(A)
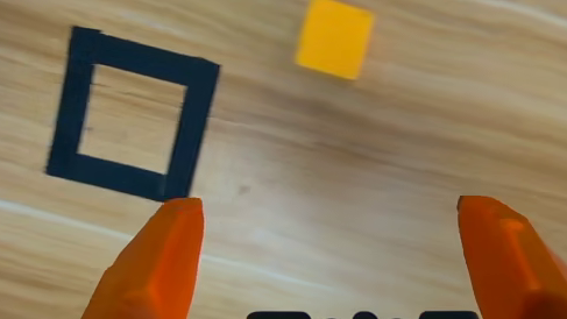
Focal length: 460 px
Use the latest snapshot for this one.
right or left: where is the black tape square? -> Left
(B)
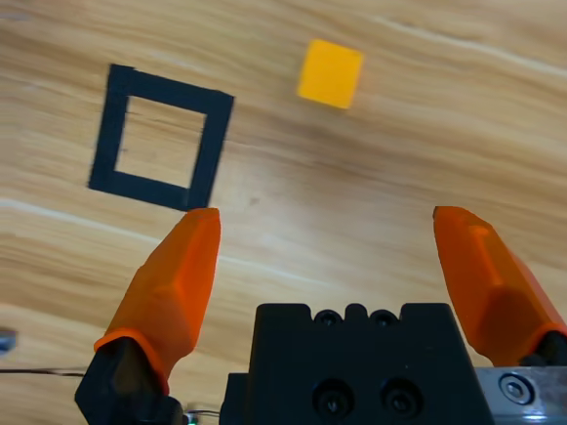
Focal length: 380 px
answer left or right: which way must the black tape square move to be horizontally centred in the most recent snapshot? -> Right
